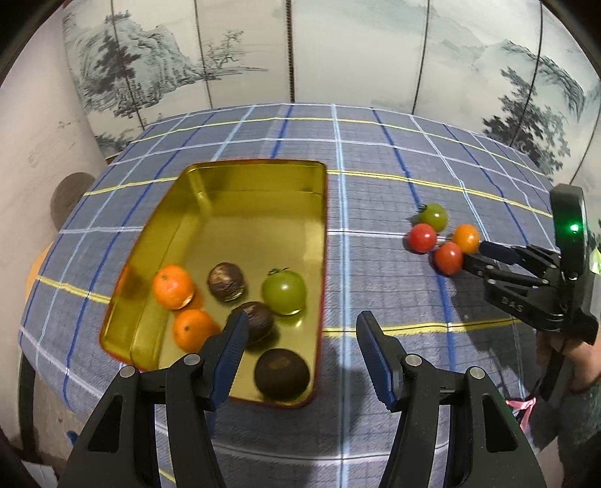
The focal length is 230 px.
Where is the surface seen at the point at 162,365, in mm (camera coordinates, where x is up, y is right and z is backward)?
(-99, -123, -160)

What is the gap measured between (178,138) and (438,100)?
36.56 inches

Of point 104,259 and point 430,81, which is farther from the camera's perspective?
point 430,81

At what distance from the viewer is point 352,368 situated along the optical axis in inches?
6.47

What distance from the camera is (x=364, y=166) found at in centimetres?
32.1

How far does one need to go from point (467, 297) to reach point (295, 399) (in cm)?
19.4

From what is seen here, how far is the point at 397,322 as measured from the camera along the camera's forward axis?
18.5 centimetres

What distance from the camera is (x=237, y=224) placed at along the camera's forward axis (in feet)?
0.833

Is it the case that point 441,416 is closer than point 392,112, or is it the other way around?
point 441,416

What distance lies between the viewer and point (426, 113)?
2.354ft

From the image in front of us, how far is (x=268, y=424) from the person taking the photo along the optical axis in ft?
0.453

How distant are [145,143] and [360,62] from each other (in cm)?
76.4

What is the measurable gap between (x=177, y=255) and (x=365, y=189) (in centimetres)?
24.5

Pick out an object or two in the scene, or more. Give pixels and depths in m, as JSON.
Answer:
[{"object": "tin", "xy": [240, 195], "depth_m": 0.282}]

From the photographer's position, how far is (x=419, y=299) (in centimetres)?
19.6

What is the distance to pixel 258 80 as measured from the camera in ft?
2.461

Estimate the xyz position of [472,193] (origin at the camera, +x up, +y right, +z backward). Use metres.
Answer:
(0.099, 0.282, -0.294)

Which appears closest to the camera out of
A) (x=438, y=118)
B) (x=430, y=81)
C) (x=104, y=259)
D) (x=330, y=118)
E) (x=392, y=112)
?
(x=104, y=259)
